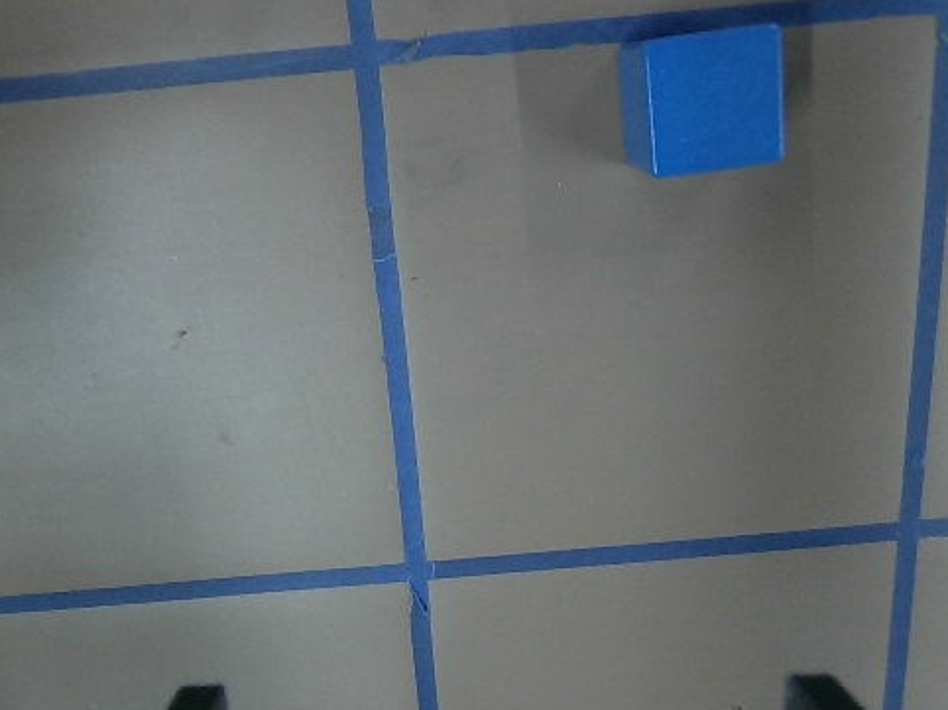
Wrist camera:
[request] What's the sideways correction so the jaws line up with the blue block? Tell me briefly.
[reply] About 0.085 m to the right, I think.
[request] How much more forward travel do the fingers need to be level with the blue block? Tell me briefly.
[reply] Roughly 0.188 m ahead of the tips.
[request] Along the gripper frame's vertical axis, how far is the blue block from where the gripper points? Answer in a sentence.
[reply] Offset is 0.138 m up.
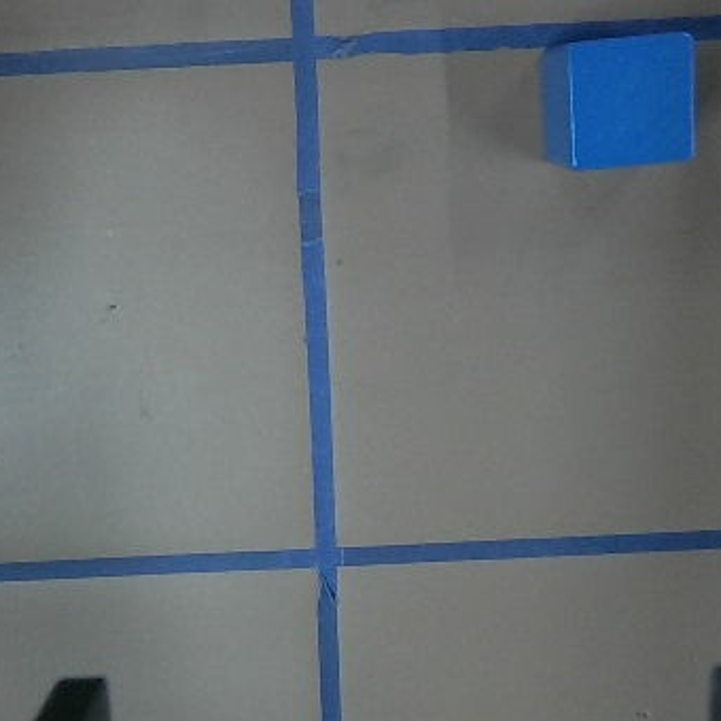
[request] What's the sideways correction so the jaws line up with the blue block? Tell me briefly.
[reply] About 0.099 m to the right, I think.
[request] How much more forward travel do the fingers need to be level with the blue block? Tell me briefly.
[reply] Roughly 0.241 m ahead of the tips.
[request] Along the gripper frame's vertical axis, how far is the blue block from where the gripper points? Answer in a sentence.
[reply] Offset is 0.128 m up.
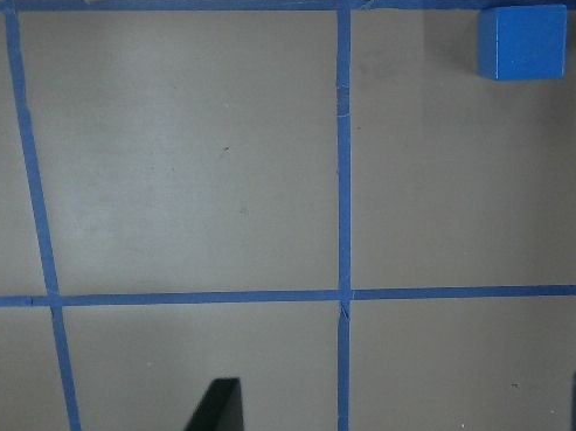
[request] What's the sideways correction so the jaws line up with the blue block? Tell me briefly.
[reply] About 0.095 m to the right, I think.
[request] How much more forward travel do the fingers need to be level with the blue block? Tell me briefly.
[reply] Roughly 0.230 m ahead of the tips.
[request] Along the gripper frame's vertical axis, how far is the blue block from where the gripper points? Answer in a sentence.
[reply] Offset is 0.138 m up.
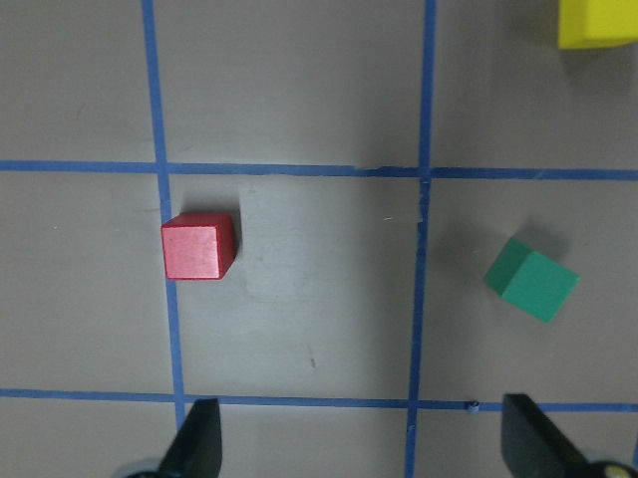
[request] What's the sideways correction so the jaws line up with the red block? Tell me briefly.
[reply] About 0.116 m to the left, I think.
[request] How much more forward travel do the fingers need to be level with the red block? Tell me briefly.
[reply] Roughly 0.225 m ahead of the tips.
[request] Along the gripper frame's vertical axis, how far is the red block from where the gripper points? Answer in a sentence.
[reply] Offset is 0.032 m up.
